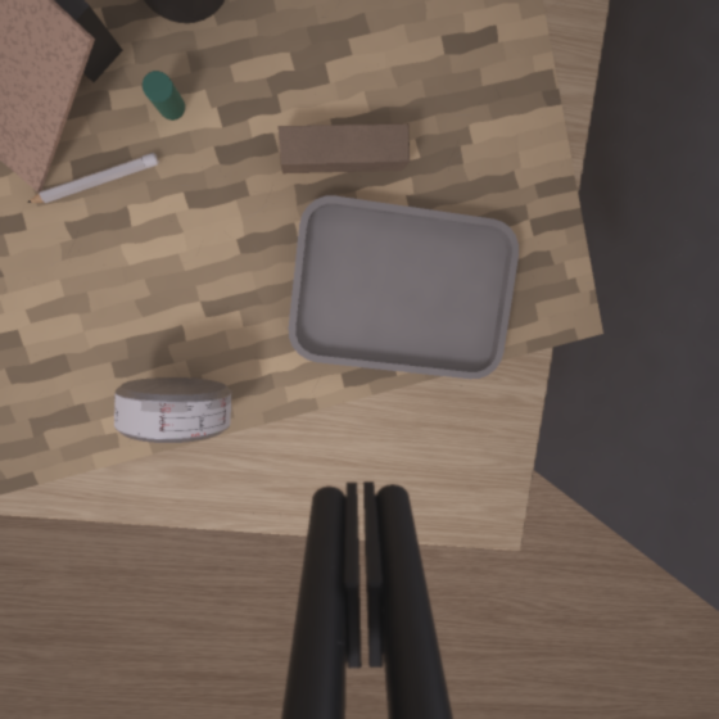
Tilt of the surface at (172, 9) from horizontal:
90°
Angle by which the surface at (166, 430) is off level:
7°
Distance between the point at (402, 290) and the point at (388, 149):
5 in
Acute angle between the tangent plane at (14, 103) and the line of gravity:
56°
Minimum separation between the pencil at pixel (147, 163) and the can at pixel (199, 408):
6 in
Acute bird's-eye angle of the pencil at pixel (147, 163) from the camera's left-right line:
20°
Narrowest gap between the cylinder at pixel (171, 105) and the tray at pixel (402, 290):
5 in
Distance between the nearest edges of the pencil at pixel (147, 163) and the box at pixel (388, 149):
4 in
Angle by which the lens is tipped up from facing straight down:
9°
